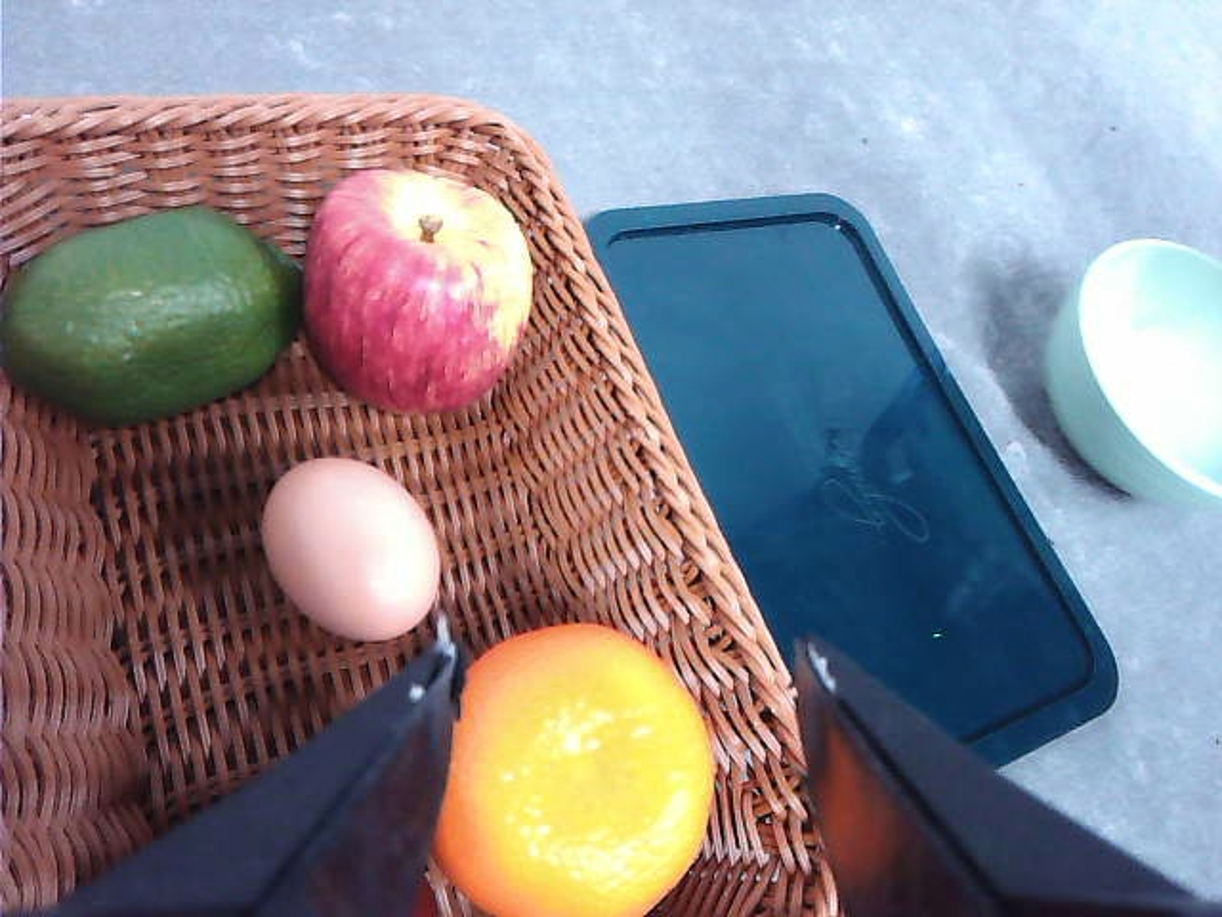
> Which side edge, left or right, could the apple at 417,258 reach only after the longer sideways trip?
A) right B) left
A
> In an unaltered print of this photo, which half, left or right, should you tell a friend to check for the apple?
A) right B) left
B
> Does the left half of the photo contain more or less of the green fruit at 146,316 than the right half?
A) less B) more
B
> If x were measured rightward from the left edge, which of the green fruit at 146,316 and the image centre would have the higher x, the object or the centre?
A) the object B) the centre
B
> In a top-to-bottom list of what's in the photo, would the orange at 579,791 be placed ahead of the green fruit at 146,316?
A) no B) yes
A
